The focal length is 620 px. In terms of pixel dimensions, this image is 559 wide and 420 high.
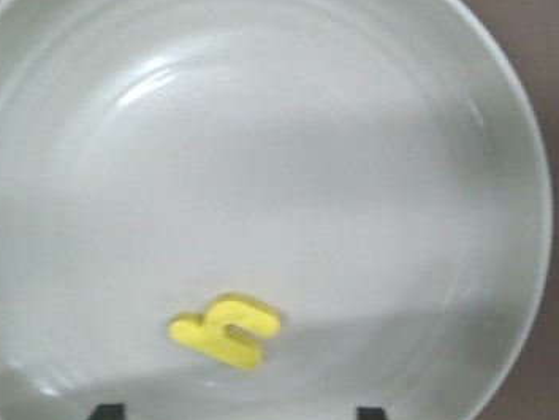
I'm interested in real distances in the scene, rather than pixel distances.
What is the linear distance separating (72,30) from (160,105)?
3.4 cm

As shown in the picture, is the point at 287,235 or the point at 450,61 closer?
the point at 450,61

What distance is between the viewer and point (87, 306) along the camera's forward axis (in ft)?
0.70

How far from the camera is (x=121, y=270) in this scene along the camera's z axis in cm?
21.0

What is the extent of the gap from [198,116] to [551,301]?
0.472 feet

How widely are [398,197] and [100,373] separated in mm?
122

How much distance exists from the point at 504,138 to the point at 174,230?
11.1 centimetres

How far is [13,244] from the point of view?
20.3cm

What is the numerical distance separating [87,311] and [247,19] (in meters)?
0.11

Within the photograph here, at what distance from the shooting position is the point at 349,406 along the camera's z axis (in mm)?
223

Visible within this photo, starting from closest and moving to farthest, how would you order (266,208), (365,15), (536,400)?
1. (365,15)
2. (266,208)
3. (536,400)

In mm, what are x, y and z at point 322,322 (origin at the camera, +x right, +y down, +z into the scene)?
(15, 40, 218)

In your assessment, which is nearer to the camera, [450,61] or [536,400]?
[450,61]

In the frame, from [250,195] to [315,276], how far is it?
0.120 ft

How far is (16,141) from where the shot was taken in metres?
0.19

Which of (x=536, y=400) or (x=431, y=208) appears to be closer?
(x=431, y=208)

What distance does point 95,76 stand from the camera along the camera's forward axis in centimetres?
19.3

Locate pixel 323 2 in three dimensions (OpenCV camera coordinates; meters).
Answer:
(0.014, -0.063, 0.187)

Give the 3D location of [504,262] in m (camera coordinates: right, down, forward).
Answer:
(0.075, 0.017, 0.202)

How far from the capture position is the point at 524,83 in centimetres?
20.5

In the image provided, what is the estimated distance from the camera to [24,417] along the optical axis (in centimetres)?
20.8

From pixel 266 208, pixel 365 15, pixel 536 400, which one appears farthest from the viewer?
pixel 536 400

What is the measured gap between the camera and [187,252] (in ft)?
0.69
